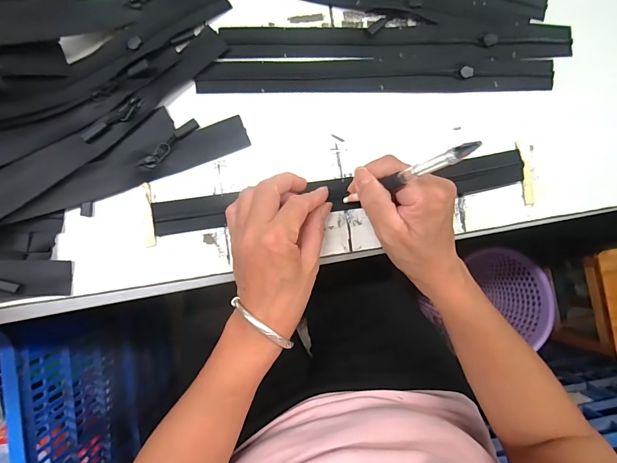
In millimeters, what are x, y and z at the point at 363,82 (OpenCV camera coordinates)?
(53, -144, 328)

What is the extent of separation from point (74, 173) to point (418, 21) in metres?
0.35

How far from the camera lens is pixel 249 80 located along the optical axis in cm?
32.3

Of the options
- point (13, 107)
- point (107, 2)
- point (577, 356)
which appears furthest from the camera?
point (577, 356)

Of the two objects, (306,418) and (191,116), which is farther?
(306,418)

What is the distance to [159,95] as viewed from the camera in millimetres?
313

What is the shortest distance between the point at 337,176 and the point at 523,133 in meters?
0.20

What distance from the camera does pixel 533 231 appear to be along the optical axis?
88.5 cm

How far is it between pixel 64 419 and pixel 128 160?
1.561 ft

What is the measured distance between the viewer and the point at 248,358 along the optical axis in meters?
0.27

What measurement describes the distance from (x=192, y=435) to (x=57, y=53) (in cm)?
34.8

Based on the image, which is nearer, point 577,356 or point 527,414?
point 527,414

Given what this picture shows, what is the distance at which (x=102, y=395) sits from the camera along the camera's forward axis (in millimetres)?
629

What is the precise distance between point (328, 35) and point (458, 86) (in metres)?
0.14

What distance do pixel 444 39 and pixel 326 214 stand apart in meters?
0.21

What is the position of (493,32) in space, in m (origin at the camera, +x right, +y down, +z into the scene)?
(0.183, -0.196, 0.334)

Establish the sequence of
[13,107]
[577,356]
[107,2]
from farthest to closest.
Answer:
[577,356] > [107,2] > [13,107]

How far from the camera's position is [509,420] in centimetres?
31.1

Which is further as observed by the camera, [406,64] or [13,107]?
[406,64]

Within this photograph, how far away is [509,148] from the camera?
333mm

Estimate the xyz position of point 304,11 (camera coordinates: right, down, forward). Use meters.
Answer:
(-0.004, -0.216, 0.333)

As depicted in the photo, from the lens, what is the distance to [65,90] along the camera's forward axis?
294 mm

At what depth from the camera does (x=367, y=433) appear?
31.6 cm
